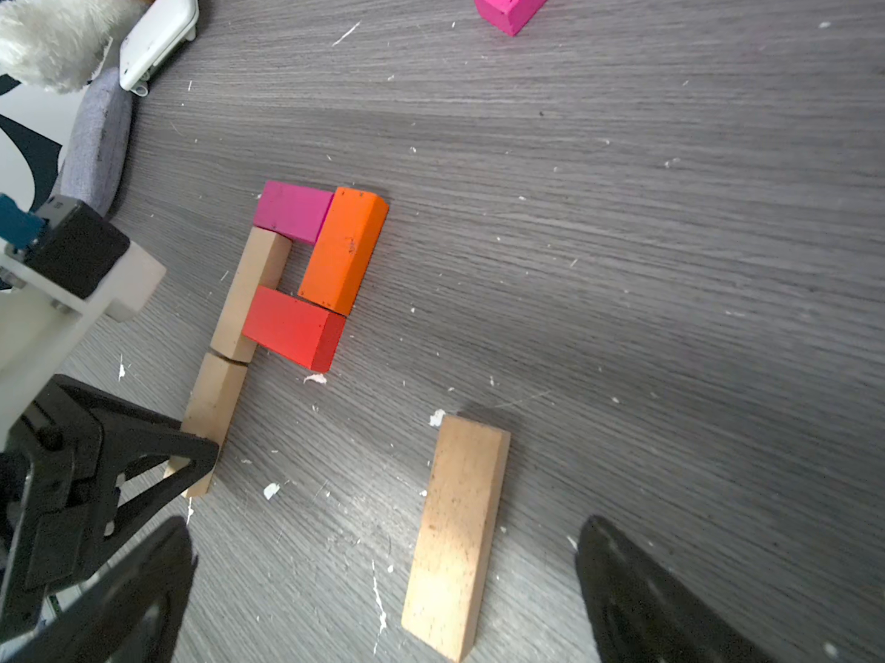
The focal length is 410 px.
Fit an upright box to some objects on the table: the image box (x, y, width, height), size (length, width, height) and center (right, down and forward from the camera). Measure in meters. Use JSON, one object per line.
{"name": "red wooden block", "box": [243, 286, 103, 86], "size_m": [0.059, 0.029, 0.015], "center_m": [-0.081, -0.003, 0.218]}

